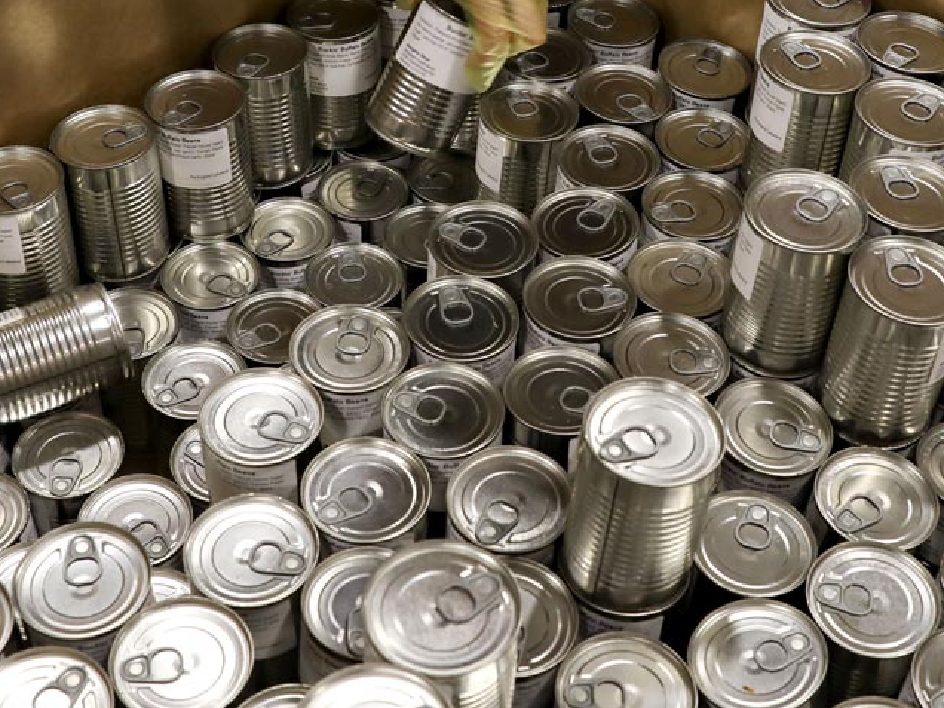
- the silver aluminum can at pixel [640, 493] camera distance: 34.7 inches
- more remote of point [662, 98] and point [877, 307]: point [662, 98]
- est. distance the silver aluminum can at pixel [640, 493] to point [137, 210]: 16.0 inches
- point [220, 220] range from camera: 46.5 inches
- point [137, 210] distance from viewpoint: 44.7 inches
